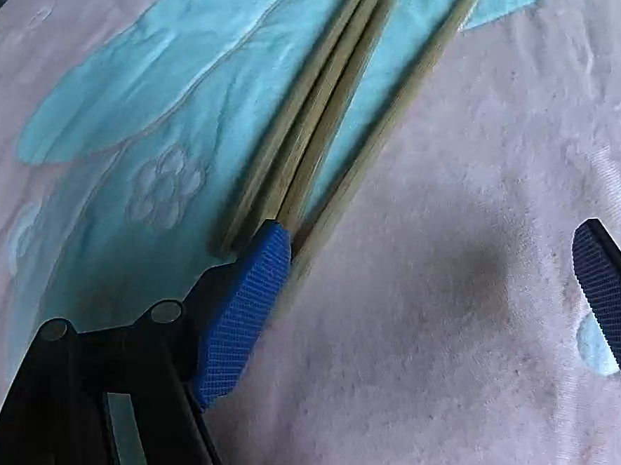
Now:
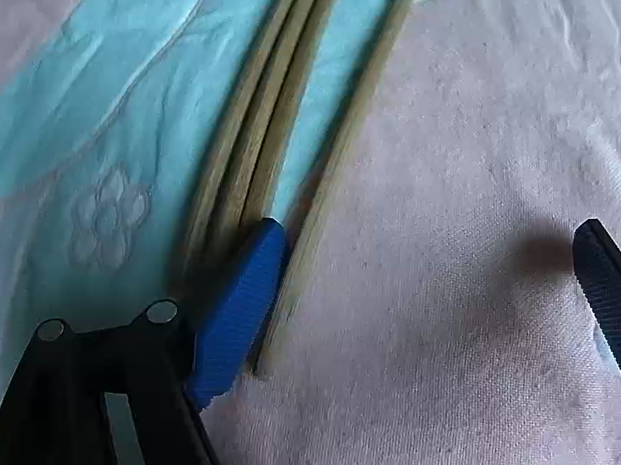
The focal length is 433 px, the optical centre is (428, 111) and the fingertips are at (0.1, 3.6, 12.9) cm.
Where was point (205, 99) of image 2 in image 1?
[264, 97]
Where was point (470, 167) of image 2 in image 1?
[486, 176]
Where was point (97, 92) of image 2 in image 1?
[167, 81]
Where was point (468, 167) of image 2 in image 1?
[484, 176]
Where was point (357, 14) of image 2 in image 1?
[404, 37]
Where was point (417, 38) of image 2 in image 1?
[455, 62]
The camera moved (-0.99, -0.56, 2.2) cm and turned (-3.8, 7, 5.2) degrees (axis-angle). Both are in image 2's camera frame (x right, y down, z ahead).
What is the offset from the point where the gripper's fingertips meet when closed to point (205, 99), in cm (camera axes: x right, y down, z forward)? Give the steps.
Match in image 1: (264, 97)
Lens distortion: too large to triangulate
Estimated depth ~ 14.6 cm
Right of the camera ~ -8.3 cm
Down from the camera ~ -0.5 cm
From the fingertips = (right, down, depth) - fingertips = (-8.3, -0.5, 14.6) - (0.1, 3.6, 12.9) = (-8.4, -4.1, 1.7) cm
Between the fingers? no
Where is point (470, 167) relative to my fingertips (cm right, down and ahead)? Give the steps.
Match in image 1: (486, 176)
Lens distortion: small
Without the rotation = (486, 176) rotated by (3.8, -7, -5.2) degrees = (437, 143)
Parallax in x = 437 - 470 = -33 px
Pixels from centre = 437 - 428 = 9 px
Depth = (focal length * move right - pixels from centre * move ahead) / parallax = (433 * (-0.99) - 9 * 2.2) / (-33) = (-428.67 - 19.8) / (-33) = -448.47 / (-33) = 13.6 cm
Right of the camera = (x - centre x) * depth / focal length = (470 - 428) * 13.6 / 433 = 1.3 cm
Down from the camera = (y - centre y) * depth / focal length = (167 - 111) * 13.6 / 433 = 1.8 cm
From the fingertips = (right, down, depth) - fingertips = (1.3, 1.8, 13.6) - (0.1, 3.6, 12.9) = (1.2, -1.8, 0.7) cm
Between the fingers? maybe
